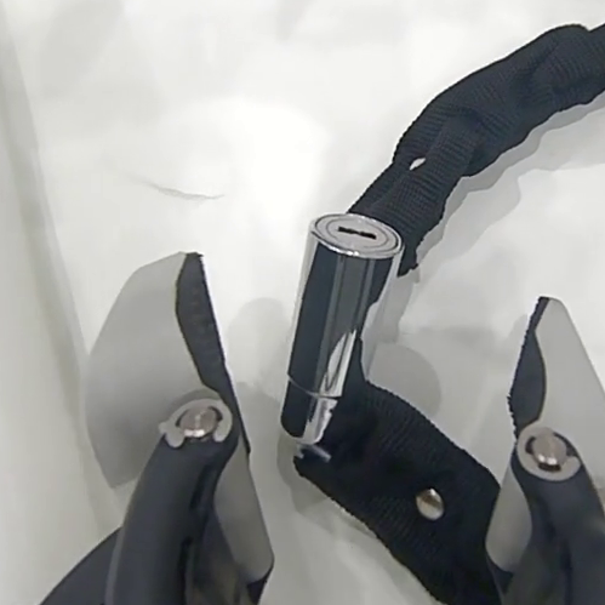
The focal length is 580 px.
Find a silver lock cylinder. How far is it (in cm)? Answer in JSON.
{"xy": [354, 252], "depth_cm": 11.0}
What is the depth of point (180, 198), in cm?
16.3
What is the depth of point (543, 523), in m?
0.081
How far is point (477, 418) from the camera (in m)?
0.145
